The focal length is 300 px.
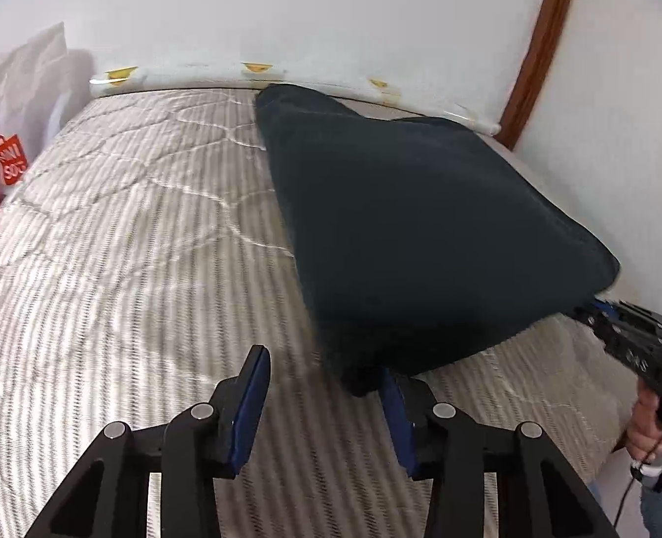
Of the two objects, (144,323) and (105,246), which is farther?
(105,246)

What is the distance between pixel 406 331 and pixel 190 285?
117mm

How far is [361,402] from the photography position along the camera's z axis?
136mm

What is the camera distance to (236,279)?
6.61 inches

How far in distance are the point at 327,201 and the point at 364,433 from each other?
126 mm

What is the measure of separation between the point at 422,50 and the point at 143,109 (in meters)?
0.552

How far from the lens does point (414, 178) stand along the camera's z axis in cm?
18.4

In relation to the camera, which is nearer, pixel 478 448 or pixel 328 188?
pixel 478 448

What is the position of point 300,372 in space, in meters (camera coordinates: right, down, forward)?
(-0.014, 0.050, 0.139)

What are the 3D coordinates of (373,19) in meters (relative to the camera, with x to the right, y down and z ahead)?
(0.087, -0.483, 0.436)

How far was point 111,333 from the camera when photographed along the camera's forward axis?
0.402ft

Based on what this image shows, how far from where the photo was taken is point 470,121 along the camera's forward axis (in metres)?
0.605

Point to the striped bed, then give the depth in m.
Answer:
(129, 254), 0.159 m

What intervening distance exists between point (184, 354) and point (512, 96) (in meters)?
0.900

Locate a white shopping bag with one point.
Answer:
[26,91]

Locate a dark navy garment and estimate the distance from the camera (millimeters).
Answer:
[416, 229], 160 millimeters

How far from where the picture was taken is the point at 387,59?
509 millimetres

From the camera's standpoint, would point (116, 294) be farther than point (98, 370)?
Yes

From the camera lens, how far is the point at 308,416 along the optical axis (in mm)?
125

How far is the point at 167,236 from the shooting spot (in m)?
0.177
